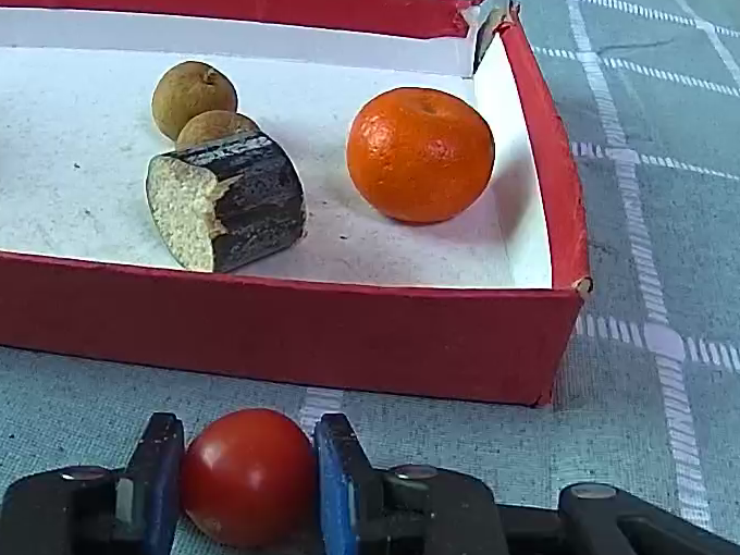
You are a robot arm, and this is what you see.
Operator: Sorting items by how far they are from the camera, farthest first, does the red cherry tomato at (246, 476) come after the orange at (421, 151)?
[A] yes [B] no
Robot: A
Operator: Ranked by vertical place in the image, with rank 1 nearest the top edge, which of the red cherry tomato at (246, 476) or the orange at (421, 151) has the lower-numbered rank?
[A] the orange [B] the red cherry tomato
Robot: A
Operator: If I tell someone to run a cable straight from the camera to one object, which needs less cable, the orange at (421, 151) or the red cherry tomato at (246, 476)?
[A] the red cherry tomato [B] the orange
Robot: A
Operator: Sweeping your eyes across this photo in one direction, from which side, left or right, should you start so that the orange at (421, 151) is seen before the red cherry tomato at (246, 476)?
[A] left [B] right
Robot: B
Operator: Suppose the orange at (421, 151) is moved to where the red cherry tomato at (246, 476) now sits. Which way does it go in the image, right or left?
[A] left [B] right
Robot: A
